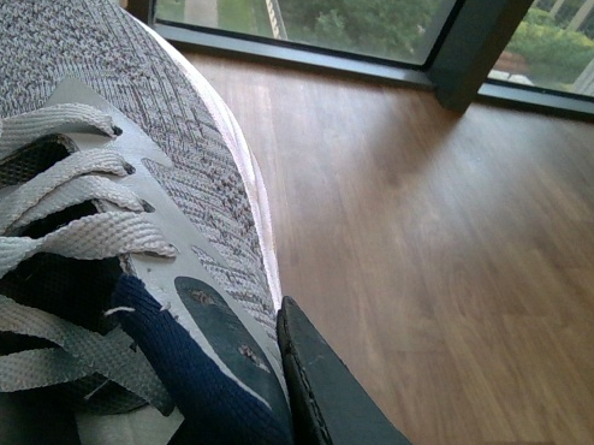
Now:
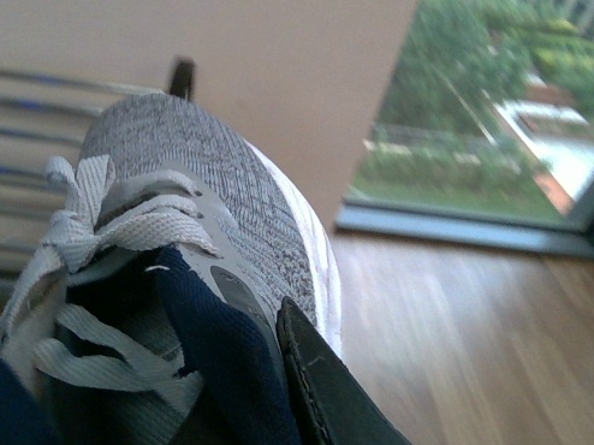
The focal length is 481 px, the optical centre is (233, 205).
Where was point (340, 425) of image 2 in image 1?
on the gripper
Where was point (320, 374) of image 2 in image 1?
on the gripper
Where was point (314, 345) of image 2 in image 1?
on the gripper
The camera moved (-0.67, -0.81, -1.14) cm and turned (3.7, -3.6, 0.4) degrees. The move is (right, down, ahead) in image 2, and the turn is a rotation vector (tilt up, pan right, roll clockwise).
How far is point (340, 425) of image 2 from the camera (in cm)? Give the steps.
In image 1: it moves with the camera, so can't triangulate
Depth by eye ≈ 6.4 cm
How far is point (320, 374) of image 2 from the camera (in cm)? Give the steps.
In image 1: it moves with the camera, so can't triangulate
Depth by eye ≈ 7.3 cm
